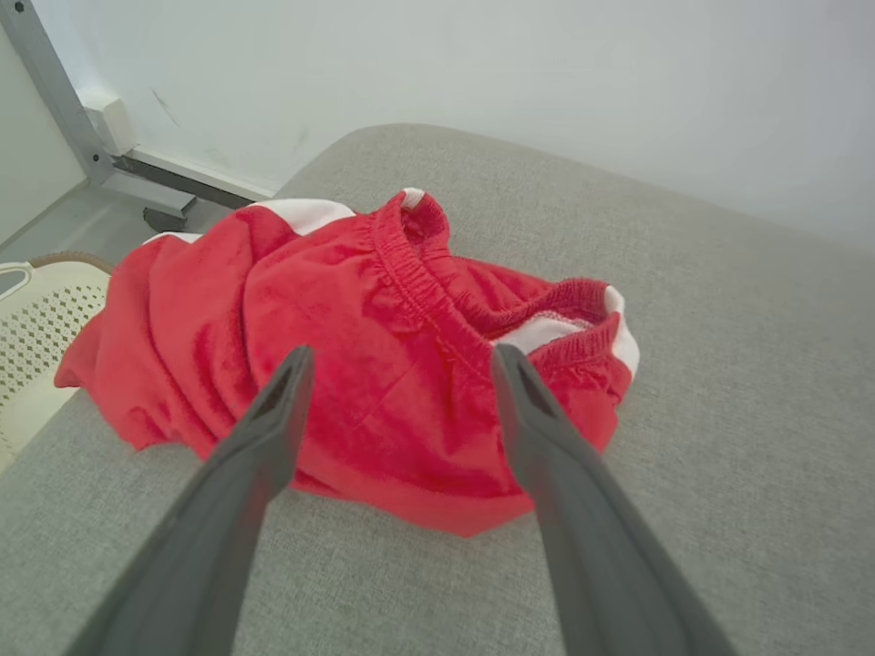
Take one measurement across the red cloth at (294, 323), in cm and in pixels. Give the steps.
Actual size ≈ 27.1 cm
Edges: (113, 274), (616, 411)
Apparent size = sqrt((616 - 113)^2 + (411 - 274)^2) = 521 px
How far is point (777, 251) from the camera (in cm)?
29.2
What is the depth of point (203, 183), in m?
0.752
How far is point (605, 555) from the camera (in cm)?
6.0
